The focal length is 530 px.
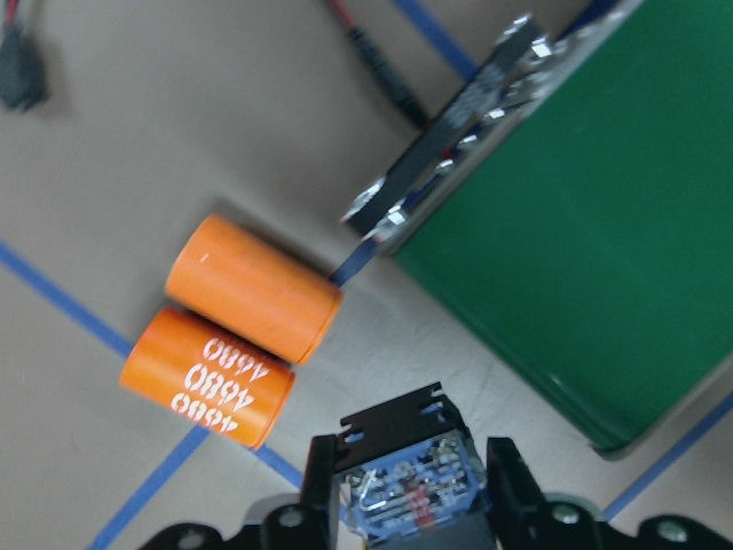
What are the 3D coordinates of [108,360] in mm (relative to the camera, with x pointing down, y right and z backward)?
(49, -154, -313)

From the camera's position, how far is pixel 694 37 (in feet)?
0.706

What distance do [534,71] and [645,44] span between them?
4.5cm

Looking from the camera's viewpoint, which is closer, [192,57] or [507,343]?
[507,343]

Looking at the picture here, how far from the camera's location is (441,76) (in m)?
0.285

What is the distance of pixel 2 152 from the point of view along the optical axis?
283mm

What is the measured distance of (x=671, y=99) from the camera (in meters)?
0.220

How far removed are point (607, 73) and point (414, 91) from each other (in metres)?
0.103

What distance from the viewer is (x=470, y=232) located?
229 mm

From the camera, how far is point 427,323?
31.8 centimetres

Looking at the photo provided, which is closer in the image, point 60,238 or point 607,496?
point 60,238

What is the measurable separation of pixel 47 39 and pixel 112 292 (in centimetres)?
13.7

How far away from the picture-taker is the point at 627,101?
220mm

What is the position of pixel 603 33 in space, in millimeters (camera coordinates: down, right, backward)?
(-98, 94, -214)

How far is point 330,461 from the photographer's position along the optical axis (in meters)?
0.137

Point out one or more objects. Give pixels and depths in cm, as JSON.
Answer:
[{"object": "button", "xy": [409, 484], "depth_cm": 12.9}]

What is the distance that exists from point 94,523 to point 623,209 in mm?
356

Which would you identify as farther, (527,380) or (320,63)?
(320,63)
